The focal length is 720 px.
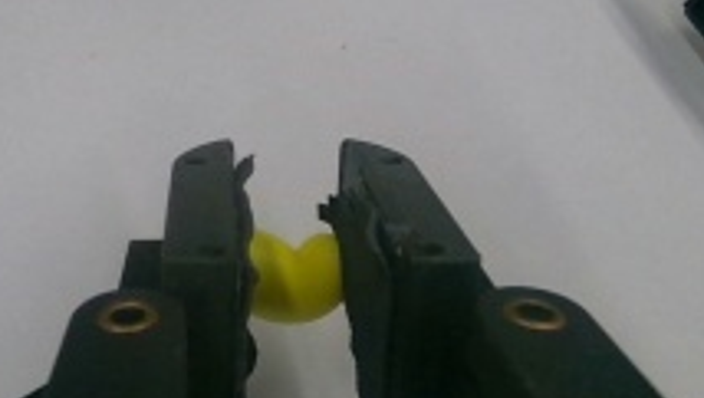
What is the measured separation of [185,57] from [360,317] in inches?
3.54

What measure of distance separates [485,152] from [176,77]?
68mm

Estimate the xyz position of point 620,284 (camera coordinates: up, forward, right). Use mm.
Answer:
(-16, 146, 49)

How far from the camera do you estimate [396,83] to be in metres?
0.162

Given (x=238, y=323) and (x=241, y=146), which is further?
(x=241, y=146)

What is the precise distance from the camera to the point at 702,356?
141 millimetres

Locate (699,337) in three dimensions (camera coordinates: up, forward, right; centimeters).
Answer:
(-2.5, 14.3, 6.1)

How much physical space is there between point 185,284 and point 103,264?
59mm

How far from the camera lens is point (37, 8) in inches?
6.07

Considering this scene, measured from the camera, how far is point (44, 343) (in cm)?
11.6

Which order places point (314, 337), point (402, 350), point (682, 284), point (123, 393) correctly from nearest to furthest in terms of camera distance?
point (123, 393), point (402, 350), point (314, 337), point (682, 284)

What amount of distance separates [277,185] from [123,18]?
5.7 centimetres

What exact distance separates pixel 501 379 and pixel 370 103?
9.8 cm

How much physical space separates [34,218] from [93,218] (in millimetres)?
11

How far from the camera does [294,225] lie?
13.8cm

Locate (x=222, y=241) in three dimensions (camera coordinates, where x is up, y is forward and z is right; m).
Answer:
(-0.005, 0.077, -0.014)

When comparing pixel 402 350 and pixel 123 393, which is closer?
pixel 123 393

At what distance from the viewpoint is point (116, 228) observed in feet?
0.426

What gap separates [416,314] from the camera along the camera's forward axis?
0.078 metres

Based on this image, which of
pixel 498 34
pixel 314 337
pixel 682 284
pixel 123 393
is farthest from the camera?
pixel 498 34

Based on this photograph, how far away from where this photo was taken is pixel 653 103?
0.173 meters

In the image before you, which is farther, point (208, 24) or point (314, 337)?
point (208, 24)

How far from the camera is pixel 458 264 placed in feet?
0.252
